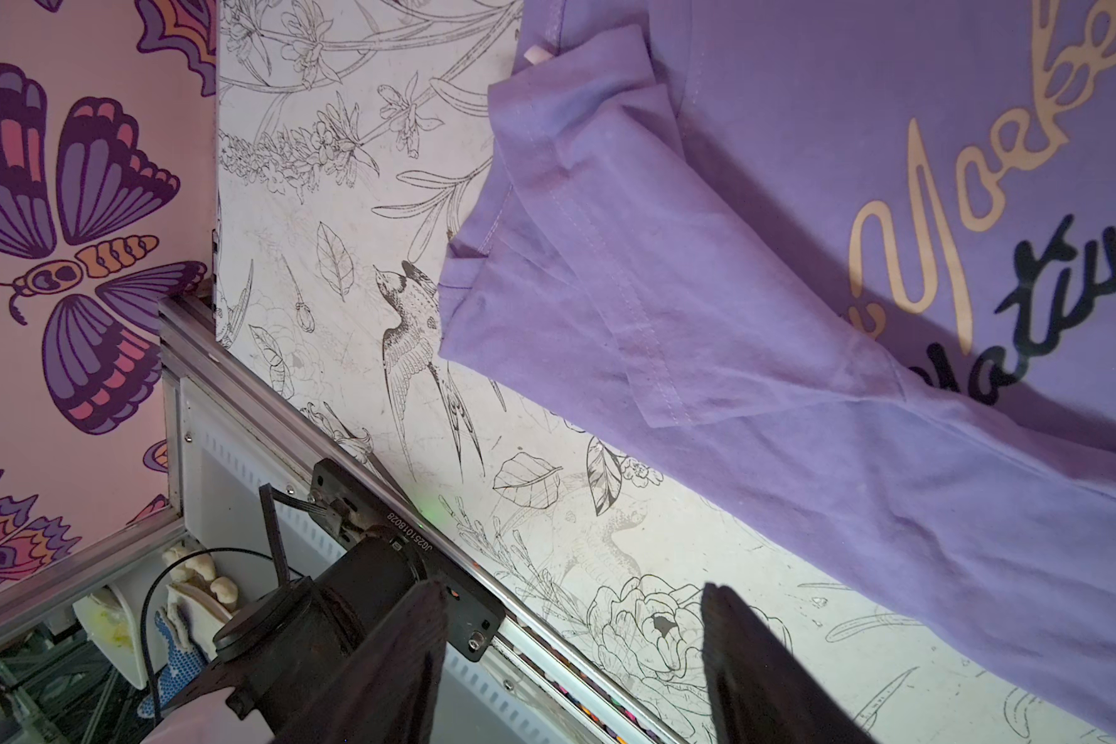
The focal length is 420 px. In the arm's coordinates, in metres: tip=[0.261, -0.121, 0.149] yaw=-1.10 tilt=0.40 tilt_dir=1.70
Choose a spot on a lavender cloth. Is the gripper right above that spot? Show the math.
Lavender cloth: at (621, 299)
Spot straight below the gripper: (675, 383)
Error right in the picture ~ -0.031 m
Error up in the picture ~ 0.038 m
Picture right, in the arm's axes = (cos(yaw), sin(yaw)) = (cos(-1.10), sin(-1.10)) = (0.454, -0.891)
Picture up, in the arm's axes = (-sin(yaw), cos(yaw)) = (0.891, 0.454)
Move = error right * picture right + error up * picture up = -0.031 * (0.454, -0.891) + 0.038 * (0.891, 0.454) = (0.020, 0.045) m
Target = tip + move = (0.261, -0.121) + (0.020, 0.045) = (0.281, -0.076) m
Length of the move = sqrt(0.020**2 + 0.045**2) = 0.049 m
Lined up (within 0.02 m)? 0.049 >= 0.02, so no
